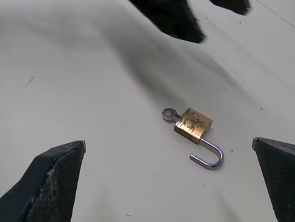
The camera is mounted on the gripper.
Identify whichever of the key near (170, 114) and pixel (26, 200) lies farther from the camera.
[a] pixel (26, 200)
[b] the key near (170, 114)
b
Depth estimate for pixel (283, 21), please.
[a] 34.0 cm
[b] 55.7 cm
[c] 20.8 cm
a
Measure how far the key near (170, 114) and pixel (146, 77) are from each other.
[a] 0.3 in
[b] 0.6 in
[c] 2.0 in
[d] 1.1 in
c
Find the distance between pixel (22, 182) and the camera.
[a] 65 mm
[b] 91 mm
a
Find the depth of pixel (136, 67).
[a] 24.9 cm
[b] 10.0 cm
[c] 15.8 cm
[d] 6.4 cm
a
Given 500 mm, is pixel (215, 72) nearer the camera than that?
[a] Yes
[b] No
a
